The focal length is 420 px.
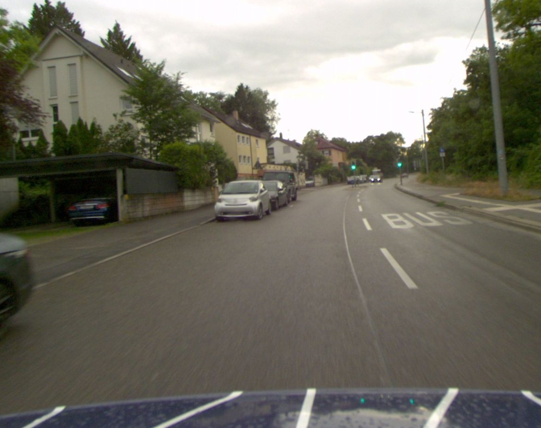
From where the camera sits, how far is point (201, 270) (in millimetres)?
8072

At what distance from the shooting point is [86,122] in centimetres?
2891

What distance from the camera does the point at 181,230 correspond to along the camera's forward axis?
13997 mm

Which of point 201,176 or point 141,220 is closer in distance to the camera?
point 141,220

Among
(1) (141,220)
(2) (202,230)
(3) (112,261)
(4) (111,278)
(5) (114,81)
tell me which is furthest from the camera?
(5) (114,81)

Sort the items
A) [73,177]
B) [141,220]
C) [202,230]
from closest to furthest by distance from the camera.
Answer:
[202,230] → [141,220] → [73,177]

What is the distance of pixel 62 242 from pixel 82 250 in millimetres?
2082

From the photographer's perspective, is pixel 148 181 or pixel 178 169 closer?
pixel 148 181

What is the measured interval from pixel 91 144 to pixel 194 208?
11.0 meters

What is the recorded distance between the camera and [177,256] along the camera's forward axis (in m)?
9.82

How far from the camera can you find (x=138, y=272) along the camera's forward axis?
8357 mm

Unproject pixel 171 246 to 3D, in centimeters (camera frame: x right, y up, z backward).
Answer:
(-251, -83, -1115)

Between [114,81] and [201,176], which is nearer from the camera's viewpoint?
[201,176]

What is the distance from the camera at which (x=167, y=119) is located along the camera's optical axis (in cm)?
2457

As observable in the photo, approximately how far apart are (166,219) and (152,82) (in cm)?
1009

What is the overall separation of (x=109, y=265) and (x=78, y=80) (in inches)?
1042

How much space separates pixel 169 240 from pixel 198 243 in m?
1.11

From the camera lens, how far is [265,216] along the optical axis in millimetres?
17454

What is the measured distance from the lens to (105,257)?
32.9 ft

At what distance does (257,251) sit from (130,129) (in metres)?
19.5

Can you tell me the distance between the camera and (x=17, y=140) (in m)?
20.4

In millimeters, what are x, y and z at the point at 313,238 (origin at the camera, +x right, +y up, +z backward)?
(1153, -646, -11291)

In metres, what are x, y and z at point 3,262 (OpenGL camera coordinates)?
(-2.80, -0.50, -4.78)
